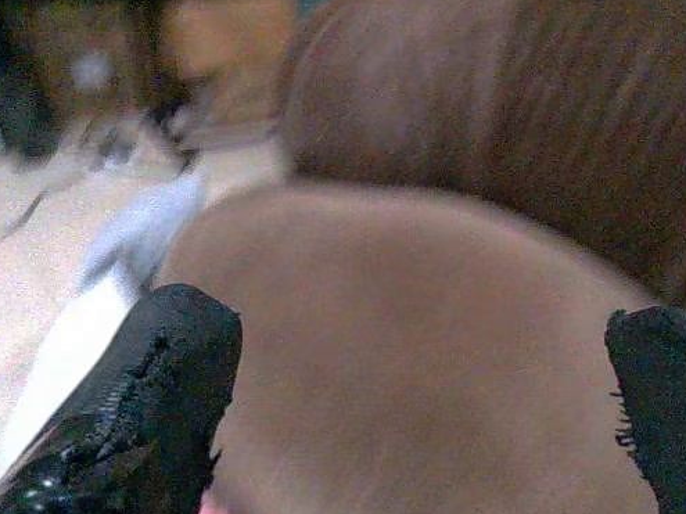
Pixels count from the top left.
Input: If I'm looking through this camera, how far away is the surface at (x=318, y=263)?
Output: 58.8 cm.
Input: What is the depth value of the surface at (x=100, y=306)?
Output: Maybe 59.5 cm.
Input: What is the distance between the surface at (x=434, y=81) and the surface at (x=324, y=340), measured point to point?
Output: Estimated: 43.9 cm.
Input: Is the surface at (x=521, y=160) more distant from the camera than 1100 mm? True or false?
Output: false
